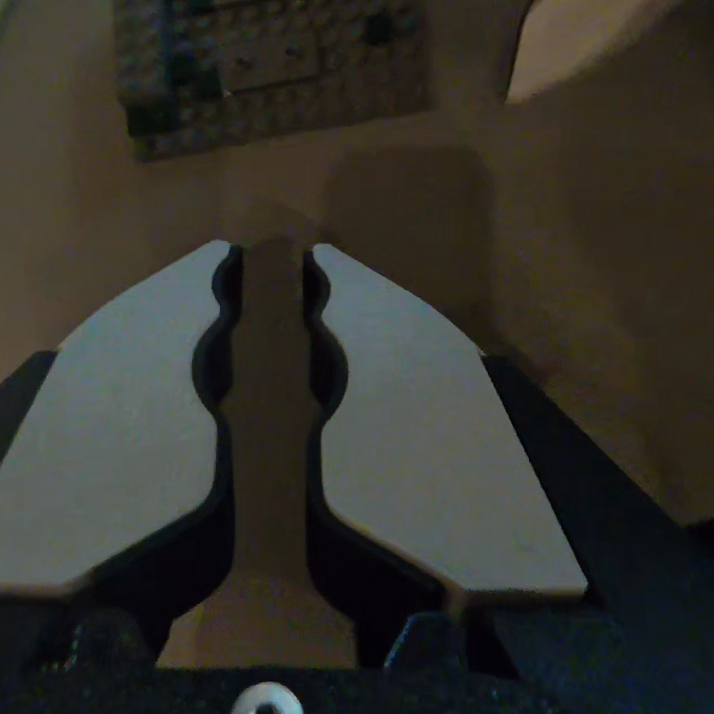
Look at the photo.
(1) Can you tell me which is farther away, the surface at (429, 679) or the surface at (160, 344)?
Solution: The surface at (160, 344)
(2) Can you tell me which is farther away, the surface at (565, 207) or the surface at (468, 515)?
Solution: The surface at (565, 207)
(3) Please give distance of the surface at (160, 344) from the surface at (565, 207).
Solution: About 5.4 in
(4) How much distance separates the camera from the surface at (682, 363)?
Solution: About 7.1 in
(5) What's the distance to the surface at (531, 286) from the camera position?
Solution: About 7.3 in
(6) What's the camera depth reading for the surface at (493, 258)?
Solution: About 7.3 in
(7) What's the 3D distance the surface at (468, 515) to the surface at (682, 363)?
Solution: About 5.1 in
